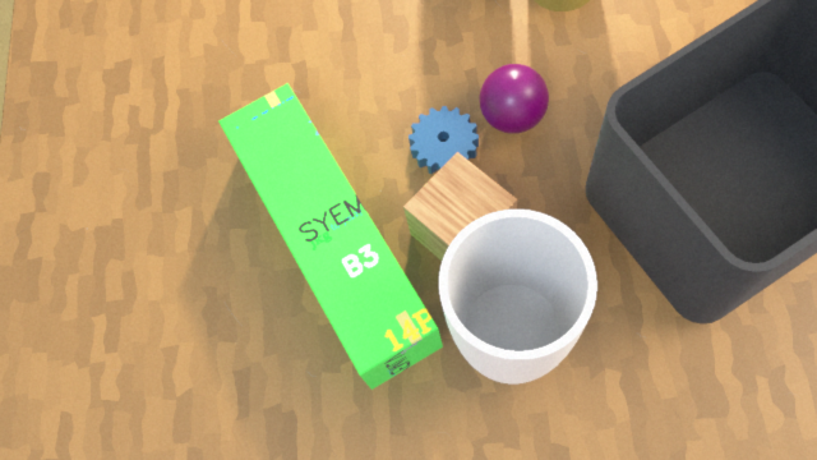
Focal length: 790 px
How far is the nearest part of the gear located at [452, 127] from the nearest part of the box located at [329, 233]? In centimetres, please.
4.6 centimeters
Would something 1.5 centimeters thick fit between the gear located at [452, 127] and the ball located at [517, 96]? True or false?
false
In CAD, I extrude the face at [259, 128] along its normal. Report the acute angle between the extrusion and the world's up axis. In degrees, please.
0°
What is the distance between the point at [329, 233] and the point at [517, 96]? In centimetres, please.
13.8 centimeters
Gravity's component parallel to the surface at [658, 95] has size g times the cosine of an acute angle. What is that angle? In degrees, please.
0°
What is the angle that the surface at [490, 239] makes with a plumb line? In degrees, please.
1°
